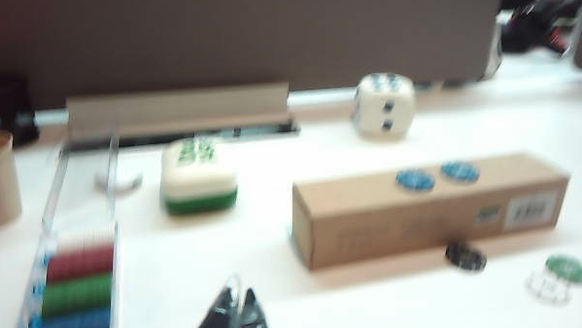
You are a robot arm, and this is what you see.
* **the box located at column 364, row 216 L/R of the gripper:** Right.
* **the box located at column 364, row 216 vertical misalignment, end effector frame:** 8 inches down.
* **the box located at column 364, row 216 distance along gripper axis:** 10 inches.
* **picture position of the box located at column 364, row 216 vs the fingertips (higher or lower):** Higher.
